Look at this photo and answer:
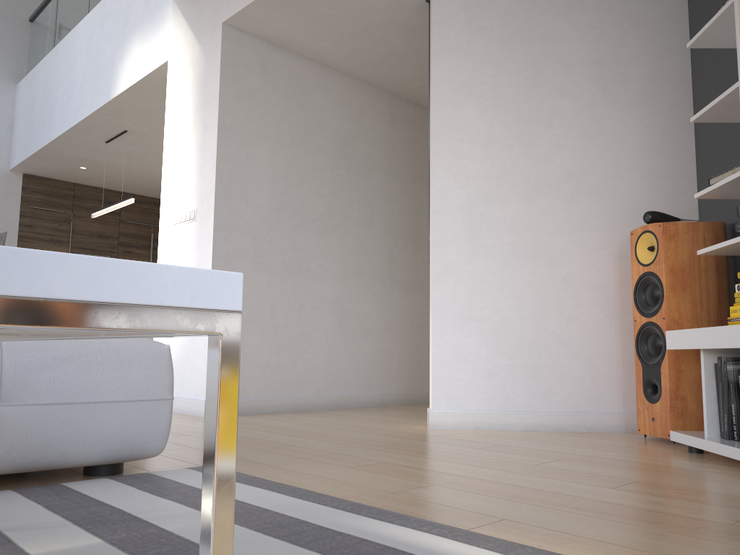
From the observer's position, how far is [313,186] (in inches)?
179

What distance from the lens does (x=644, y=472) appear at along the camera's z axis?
7.03ft

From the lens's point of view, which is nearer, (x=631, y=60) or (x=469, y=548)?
(x=469, y=548)

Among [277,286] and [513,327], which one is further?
[277,286]

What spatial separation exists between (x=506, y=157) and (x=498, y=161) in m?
0.05

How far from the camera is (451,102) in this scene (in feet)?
11.7

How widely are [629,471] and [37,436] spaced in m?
1.85

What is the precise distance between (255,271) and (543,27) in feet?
7.43

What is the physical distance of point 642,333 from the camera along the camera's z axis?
10.1 feet

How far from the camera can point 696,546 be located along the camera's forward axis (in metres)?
1.30

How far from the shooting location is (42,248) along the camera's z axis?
25.5 feet

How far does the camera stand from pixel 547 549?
50.0 inches

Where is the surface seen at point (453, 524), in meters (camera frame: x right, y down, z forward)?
(0.19, 0.56, 1.45)

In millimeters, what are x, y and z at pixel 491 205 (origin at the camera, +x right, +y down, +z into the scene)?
(661, -390, 3480)

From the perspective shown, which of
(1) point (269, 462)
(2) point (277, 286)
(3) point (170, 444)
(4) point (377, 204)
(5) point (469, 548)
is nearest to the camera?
(5) point (469, 548)

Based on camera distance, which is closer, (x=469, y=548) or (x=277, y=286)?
(x=469, y=548)

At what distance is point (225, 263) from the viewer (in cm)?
401

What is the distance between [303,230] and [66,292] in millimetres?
4048

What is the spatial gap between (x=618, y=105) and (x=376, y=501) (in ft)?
9.08

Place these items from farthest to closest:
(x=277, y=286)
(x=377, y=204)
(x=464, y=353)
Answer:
(x=377, y=204) > (x=277, y=286) > (x=464, y=353)

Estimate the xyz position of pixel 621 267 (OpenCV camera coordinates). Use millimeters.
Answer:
(1341, -52, 3422)

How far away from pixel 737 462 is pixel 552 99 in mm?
2071

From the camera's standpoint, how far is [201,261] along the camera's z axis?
4.04 metres
